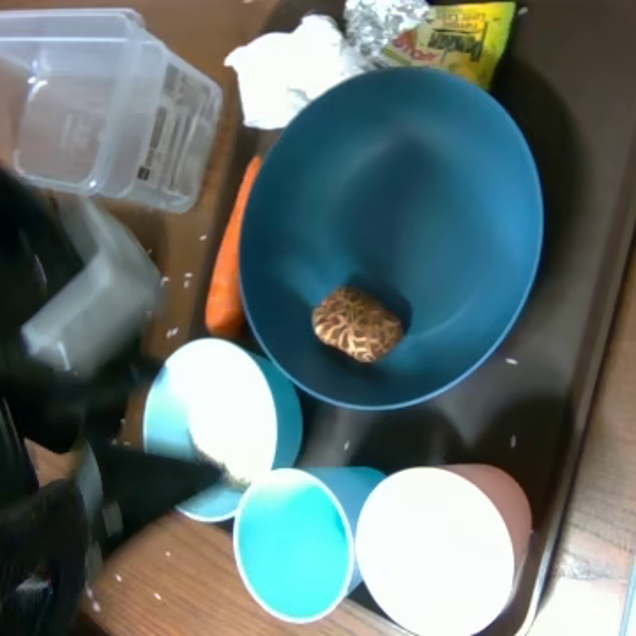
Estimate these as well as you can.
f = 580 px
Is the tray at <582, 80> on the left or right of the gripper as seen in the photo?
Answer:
right
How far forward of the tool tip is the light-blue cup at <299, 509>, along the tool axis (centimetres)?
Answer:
roughly 18.6 centimetres
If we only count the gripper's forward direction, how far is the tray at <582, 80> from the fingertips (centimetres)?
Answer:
roughly 29.1 centimetres
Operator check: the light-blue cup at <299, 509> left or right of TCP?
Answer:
left
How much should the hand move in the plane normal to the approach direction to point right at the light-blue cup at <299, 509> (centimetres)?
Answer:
5.2 centimetres to the left, then 17.2 centimetres down
